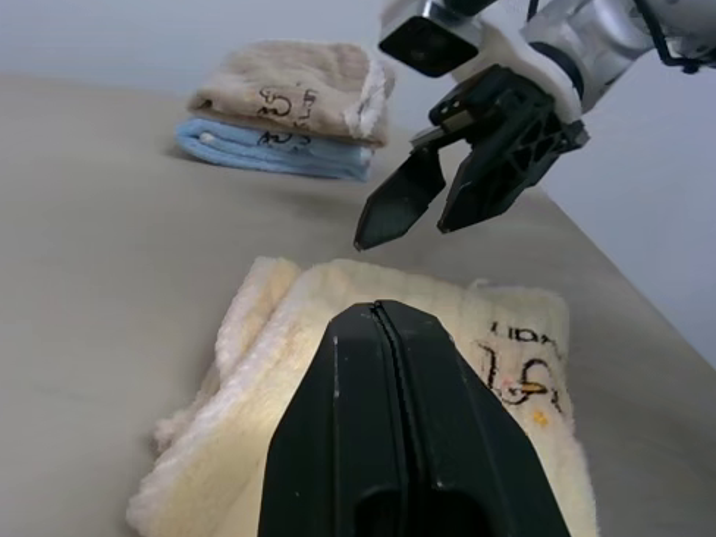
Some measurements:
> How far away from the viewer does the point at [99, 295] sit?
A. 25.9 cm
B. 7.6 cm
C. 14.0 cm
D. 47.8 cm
A
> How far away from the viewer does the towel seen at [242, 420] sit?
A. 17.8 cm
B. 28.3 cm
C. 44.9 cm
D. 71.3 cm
A
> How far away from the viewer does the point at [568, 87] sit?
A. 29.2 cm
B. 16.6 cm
A
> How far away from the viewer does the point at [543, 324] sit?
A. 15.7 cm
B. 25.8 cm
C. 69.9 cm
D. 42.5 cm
B
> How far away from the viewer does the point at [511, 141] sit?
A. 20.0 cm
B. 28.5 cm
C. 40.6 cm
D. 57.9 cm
B
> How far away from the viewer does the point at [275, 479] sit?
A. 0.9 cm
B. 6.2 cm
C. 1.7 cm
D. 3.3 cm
B
